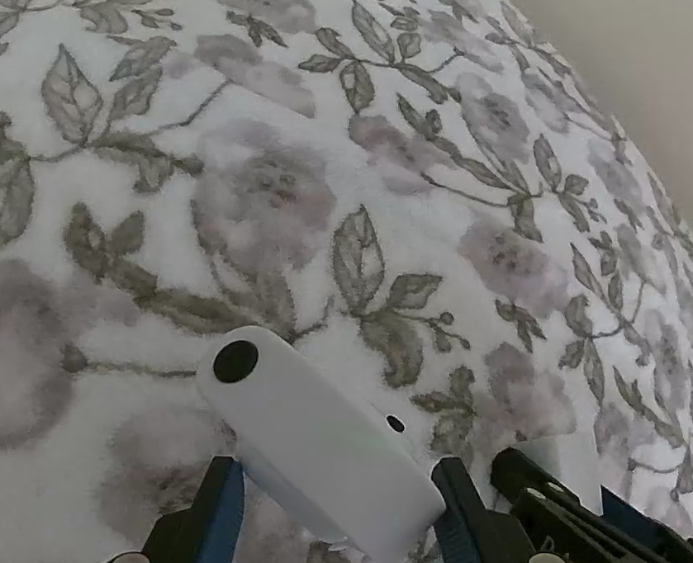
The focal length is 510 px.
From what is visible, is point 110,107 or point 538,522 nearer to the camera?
point 538,522

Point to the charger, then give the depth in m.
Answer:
(569, 451), 0.198 m

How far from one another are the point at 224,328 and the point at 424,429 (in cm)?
9.0

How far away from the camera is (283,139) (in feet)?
0.73

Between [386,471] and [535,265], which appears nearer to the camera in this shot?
[386,471]

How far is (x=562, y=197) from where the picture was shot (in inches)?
12.48

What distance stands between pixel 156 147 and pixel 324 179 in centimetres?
7.4

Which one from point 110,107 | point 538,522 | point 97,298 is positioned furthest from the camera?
point 110,107

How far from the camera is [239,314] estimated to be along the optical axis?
18.1cm

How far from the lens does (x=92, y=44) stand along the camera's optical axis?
7.87 inches

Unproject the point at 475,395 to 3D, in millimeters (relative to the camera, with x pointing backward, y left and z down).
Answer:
(-218, -58, 50)

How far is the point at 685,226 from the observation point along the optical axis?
42.0 centimetres

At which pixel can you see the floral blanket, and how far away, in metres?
(20, 236), 0.154 metres

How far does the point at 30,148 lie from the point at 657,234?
1.454 ft

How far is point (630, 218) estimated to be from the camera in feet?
1.18

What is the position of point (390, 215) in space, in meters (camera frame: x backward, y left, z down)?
(-0.229, -0.020, -0.030)

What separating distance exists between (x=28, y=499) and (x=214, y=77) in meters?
0.19

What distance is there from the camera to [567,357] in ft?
0.84

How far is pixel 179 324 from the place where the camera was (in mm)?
170
